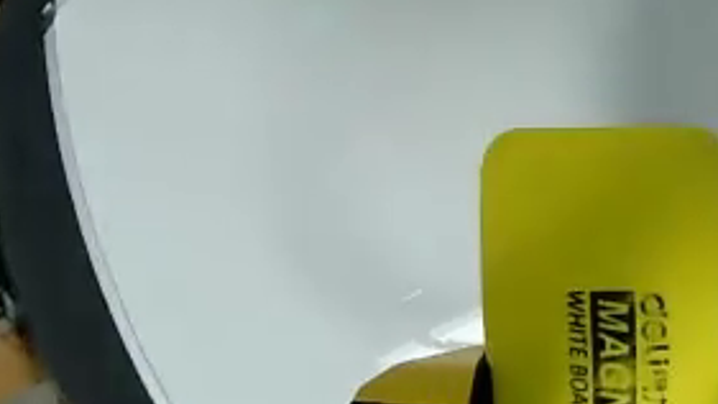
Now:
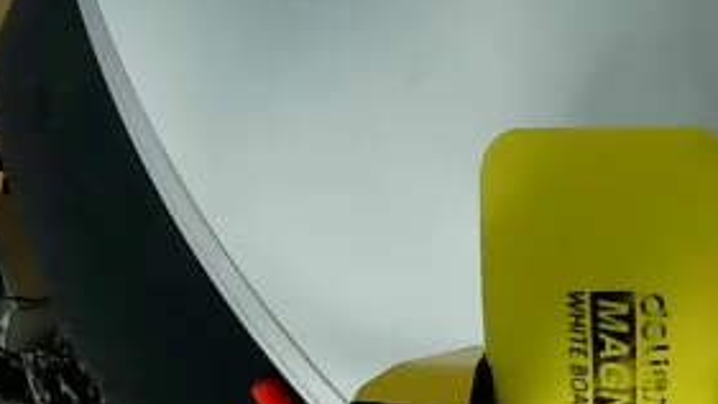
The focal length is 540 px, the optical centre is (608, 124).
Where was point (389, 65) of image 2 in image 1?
[289, 357]
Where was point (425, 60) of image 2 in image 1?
[316, 369]
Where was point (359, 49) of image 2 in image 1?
[268, 332]
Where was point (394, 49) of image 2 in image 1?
[294, 348]
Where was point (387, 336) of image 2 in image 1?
out of view
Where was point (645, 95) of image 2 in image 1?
out of view
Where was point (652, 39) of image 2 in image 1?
out of view
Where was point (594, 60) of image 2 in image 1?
out of view
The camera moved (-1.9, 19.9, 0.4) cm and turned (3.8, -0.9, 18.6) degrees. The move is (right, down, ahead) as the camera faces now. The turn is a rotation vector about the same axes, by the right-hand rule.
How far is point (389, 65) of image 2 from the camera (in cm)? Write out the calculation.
Match in image 1: (289, 357)
Lens distortion: too large to triangulate
Depth ≈ 20.6 cm
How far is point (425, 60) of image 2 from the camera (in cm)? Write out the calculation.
Match in image 1: (316, 369)
Lens distortion: too large to triangulate
Depth ≈ 20.6 cm
